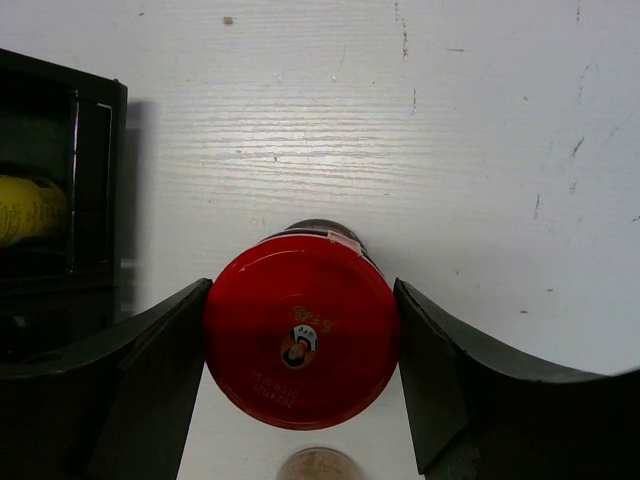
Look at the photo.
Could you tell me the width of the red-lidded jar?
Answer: Approx. 6.4 centimetres
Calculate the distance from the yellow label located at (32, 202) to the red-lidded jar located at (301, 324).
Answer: Approx. 18.6 centimetres
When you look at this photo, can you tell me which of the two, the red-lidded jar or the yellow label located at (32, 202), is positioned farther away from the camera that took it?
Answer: The yellow label
